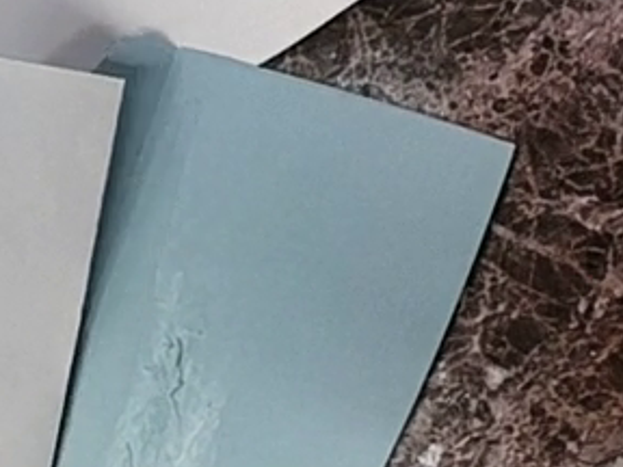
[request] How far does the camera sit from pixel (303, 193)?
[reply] Approximately 19.7 cm.
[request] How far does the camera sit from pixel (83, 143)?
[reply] Approximately 21.1 cm.
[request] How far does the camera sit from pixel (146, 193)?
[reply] Approximately 22.2 cm.
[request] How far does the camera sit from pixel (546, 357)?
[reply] Approximately 16.3 cm.
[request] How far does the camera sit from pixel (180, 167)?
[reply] Approximately 21.7 cm.
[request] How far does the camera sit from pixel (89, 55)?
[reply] Approximately 24.3 cm.
